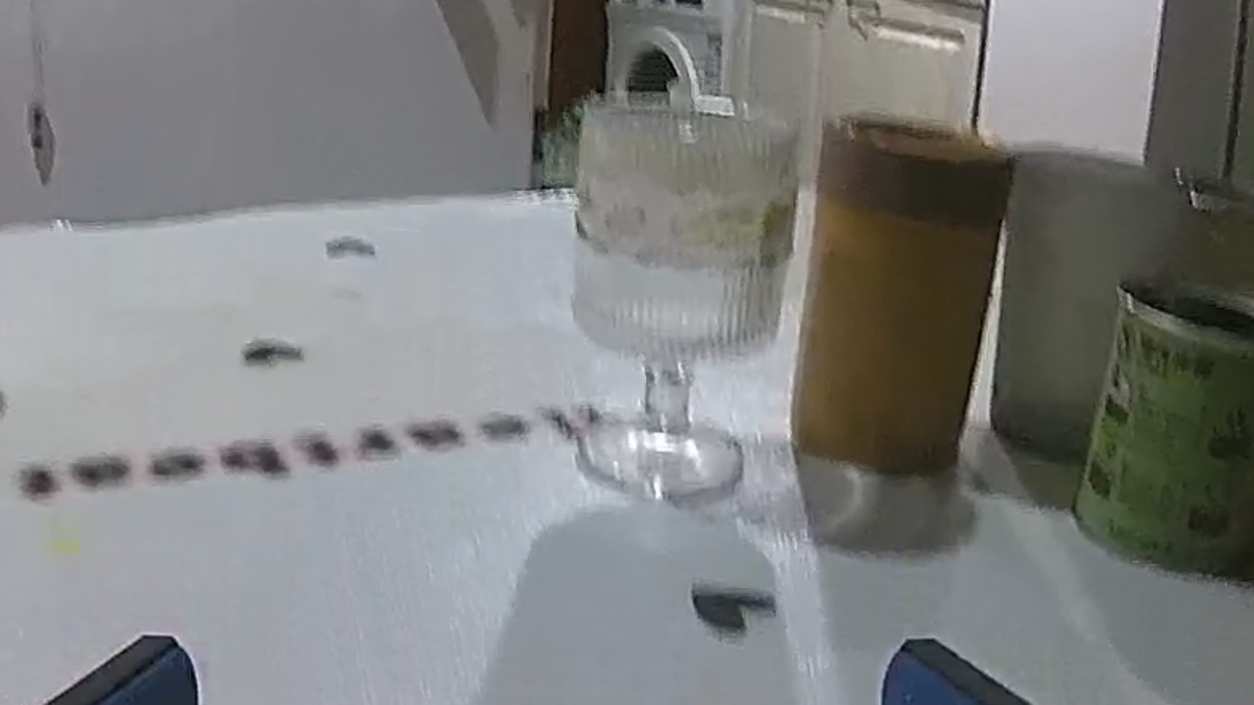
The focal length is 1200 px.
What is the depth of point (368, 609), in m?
0.32
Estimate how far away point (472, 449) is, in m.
0.42
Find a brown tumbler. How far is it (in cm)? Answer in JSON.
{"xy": [911, 201], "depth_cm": 38.6}
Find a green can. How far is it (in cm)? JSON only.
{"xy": [1187, 447], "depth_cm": 34.0}
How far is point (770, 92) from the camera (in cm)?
272.8
